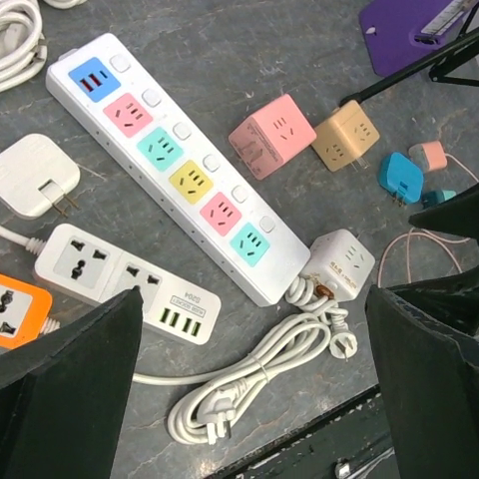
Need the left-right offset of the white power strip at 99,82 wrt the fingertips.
0.142 m left

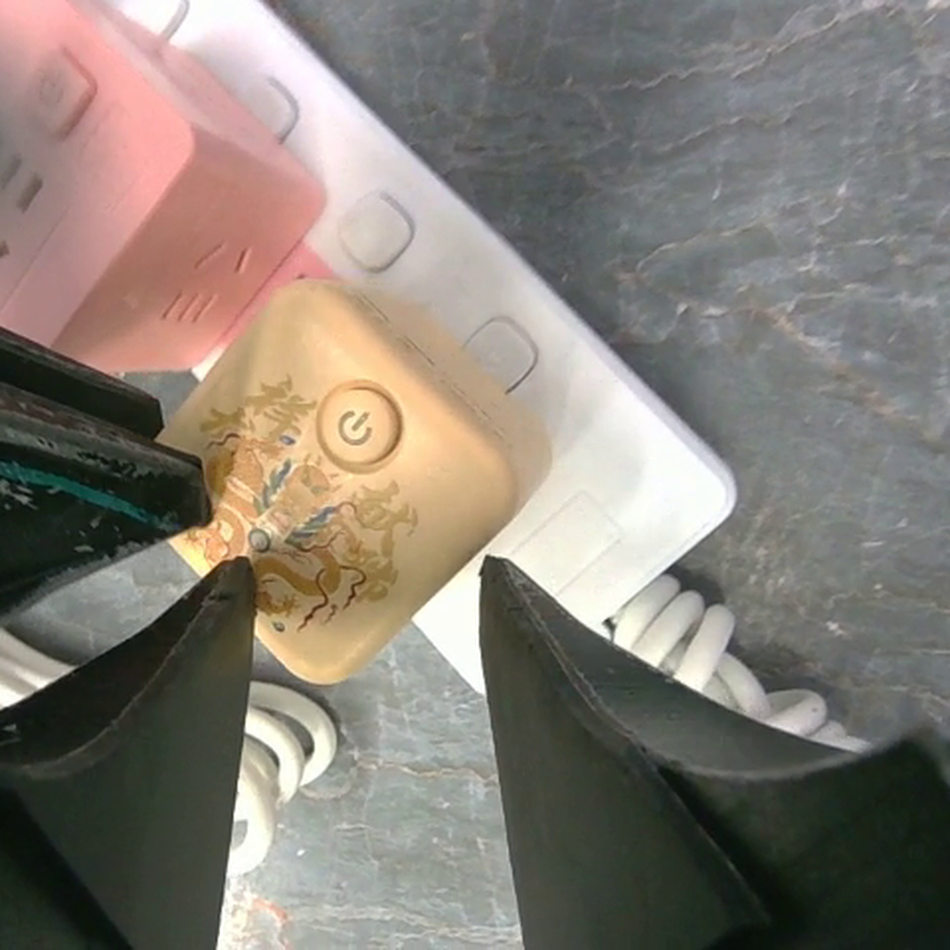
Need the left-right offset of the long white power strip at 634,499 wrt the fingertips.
0.059 m right

